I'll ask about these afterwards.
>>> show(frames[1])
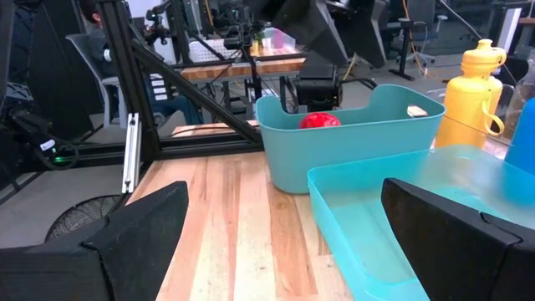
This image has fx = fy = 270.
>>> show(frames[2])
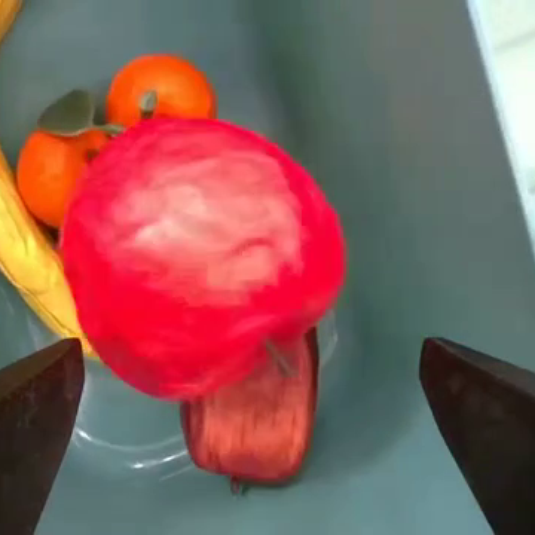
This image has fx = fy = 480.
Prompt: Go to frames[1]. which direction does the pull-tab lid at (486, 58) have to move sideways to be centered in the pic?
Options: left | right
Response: left

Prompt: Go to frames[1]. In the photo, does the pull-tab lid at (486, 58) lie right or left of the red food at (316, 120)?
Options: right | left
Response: right

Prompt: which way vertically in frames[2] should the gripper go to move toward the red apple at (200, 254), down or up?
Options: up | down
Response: up

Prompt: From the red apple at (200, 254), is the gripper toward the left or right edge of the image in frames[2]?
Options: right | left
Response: right

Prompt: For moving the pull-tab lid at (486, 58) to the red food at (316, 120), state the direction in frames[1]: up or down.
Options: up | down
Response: down

